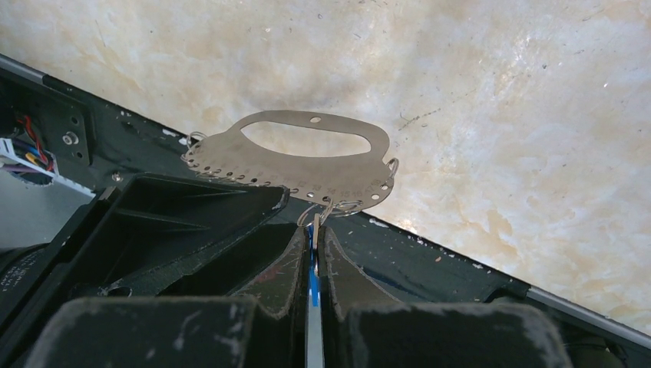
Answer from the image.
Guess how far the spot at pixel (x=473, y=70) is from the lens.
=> roughly 21.1 centimetres
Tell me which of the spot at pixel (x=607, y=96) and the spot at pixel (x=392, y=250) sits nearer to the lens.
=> the spot at pixel (x=607, y=96)
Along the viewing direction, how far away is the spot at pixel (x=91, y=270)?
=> roughly 14.1 centimetres
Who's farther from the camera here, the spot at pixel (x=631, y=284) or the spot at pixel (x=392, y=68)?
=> the spot at pixel (x=631, y=284)
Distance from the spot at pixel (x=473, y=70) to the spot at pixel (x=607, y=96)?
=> roughly 8.0 centimetres
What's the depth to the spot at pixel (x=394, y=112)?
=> roughly 23.9 centimetres
